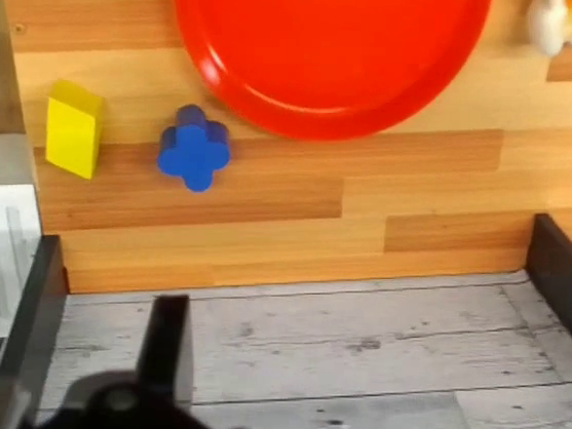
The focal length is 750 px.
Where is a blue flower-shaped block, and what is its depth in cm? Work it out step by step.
Location: (194, 152)
Edge pixels: (176, 178), (213, 121)
Size in the image = √((213 − 176)² + (178 − 121)²) = 68 px
True size ≈ 4.0 cm
Distance = focal length × true size / size in the image = 750 × 4.0 / 68 = 44.1 cm
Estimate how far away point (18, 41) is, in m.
0.441
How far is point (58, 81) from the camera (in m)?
0.443
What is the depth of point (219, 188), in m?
0.494
